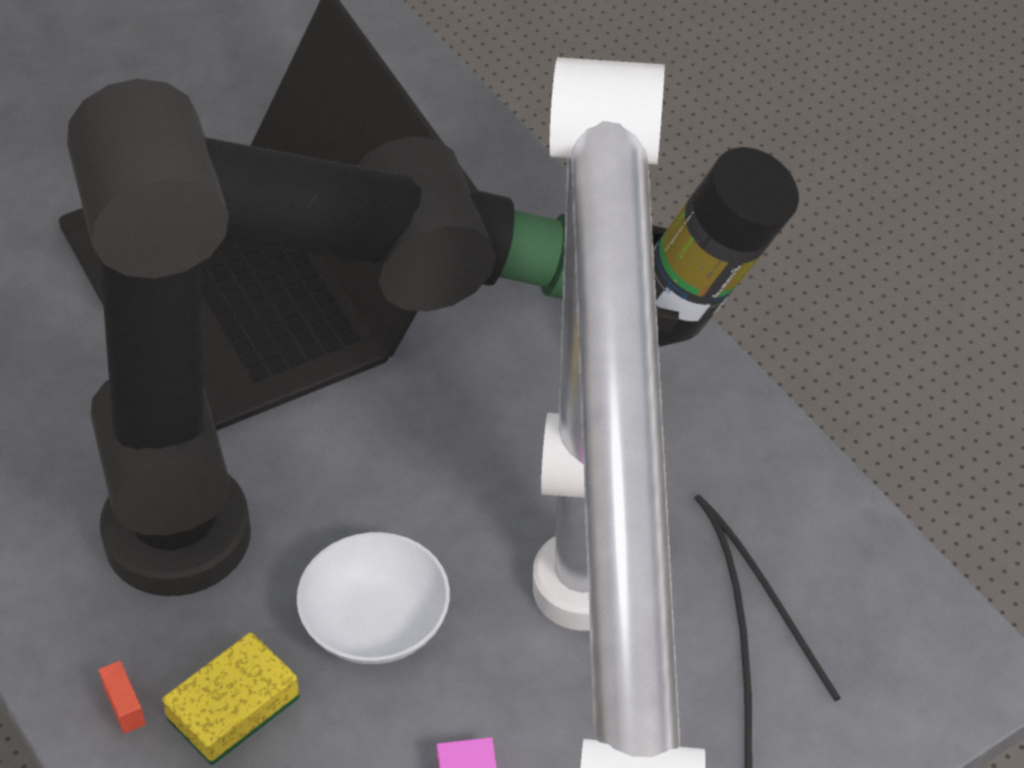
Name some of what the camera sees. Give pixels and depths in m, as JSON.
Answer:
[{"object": "bowl", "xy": [373, 597], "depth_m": 1.849}, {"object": "bottle", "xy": [720, 236], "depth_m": 1.712}]

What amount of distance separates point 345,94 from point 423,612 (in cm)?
53.8

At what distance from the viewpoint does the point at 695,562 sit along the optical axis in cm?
187.7

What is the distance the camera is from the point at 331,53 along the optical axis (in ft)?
6.824

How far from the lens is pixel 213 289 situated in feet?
6.770

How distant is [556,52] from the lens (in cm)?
321.9

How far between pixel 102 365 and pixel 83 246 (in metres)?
0.148

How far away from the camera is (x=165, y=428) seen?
1.715 metres

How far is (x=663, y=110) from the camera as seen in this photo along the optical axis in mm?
3139

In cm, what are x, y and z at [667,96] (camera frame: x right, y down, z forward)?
(23.2, -42.9, 315.8)

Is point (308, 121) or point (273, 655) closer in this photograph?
point (273, 655)

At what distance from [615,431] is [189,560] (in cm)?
62.9

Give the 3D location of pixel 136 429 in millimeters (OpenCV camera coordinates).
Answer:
(-304, 37, 1716)

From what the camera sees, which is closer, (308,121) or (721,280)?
(721,280)

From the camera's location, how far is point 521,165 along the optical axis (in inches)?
86.22

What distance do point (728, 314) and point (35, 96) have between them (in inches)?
41.08

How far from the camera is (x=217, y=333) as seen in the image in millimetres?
2029
